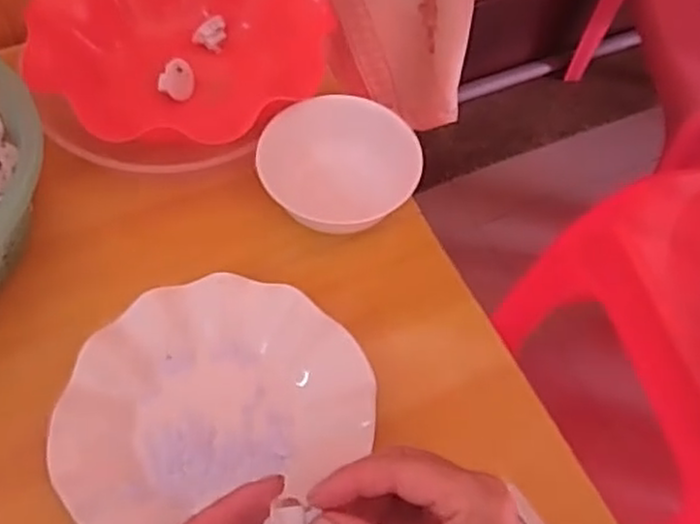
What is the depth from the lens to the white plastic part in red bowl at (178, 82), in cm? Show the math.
Edges: (176, 57), (176, 102)
True size parallel to the image plane: about 3.6 cm
Size in pixels = 102 - 57 = 45 px
Focal length: about 720 px
Depth = focal length * true size / size in pixels = 720 * 3.6 / 45 = 57.6 cm
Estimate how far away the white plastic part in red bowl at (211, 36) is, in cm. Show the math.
Edges: (220, 15), (203, 48)
True size parallel to the image plane: about 3.1 cm
Size in pixels = sqrt((220 - 203)^2 + (48 - 15)^2) = 37 px
Depth = focal length * true size / size in pixels = 720 * 3.1 / 37 = 60.3 cm
